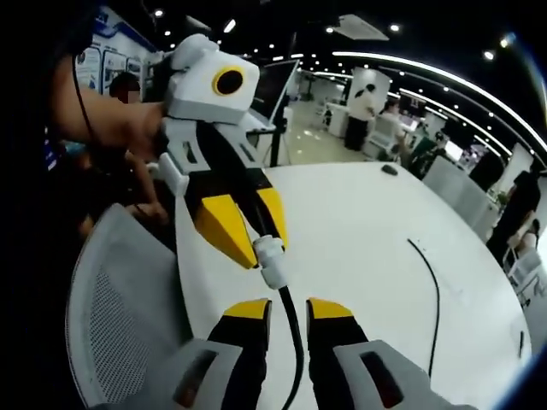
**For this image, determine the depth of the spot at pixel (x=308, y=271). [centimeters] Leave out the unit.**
33

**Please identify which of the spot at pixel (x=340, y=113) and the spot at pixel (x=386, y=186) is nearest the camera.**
spot at pixel (x=386, y=186)

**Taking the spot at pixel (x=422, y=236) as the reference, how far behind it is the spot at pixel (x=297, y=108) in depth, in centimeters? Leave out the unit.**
445

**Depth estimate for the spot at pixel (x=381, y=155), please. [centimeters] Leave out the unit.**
288

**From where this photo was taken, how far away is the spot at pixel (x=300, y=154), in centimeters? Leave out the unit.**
278

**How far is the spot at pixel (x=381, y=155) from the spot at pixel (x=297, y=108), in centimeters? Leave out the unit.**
328

